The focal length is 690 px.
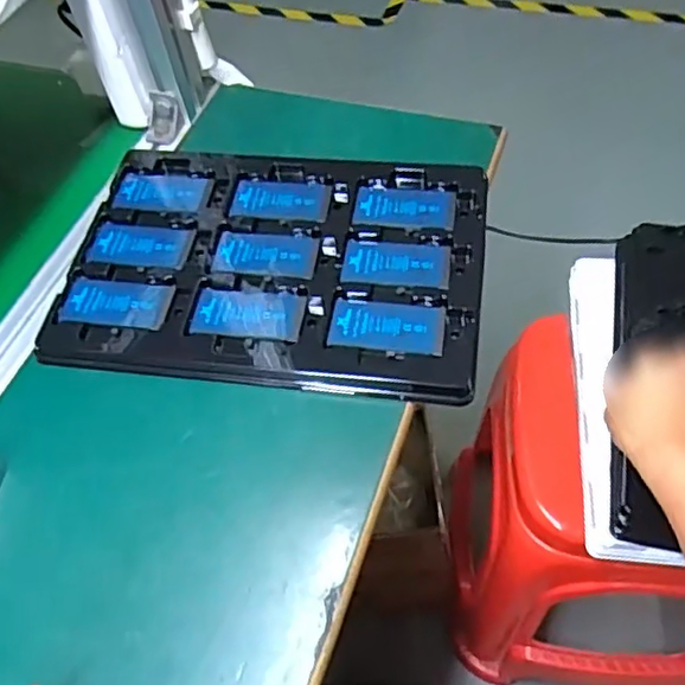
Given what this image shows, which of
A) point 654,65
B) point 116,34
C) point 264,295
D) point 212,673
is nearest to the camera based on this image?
point 212,673

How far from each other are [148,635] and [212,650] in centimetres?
4.2

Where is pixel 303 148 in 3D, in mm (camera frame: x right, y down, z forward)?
(-35, -177, 632)

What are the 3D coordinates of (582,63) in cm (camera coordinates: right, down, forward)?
(69.6, -81.0, 201.1)

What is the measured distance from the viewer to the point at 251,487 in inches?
18.44

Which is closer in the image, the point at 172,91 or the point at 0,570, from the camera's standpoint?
the point at 0,570

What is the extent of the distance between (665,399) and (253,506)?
0.328 meters

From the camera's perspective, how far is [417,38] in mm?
2055

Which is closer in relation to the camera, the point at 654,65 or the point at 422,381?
the point at 422,381

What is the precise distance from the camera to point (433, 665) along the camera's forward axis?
1.058 meters

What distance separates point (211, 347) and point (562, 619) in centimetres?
76.0

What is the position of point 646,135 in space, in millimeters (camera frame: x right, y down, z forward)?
(883, -601, 2014)

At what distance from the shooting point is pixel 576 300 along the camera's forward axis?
0.738 m

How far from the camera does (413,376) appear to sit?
1.639 ft

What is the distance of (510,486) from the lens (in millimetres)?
774

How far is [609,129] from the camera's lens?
2055mm

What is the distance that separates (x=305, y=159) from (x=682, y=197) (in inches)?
68.32

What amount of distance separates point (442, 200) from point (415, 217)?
0.029 metres

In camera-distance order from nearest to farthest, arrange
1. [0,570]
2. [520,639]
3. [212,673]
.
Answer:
[212,673] → [0,570] → [520,639]

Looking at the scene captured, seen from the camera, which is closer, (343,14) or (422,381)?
(422,381)

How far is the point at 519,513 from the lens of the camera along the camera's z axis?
0.749 m

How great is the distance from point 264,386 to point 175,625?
16.7 cm

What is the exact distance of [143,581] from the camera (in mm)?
441
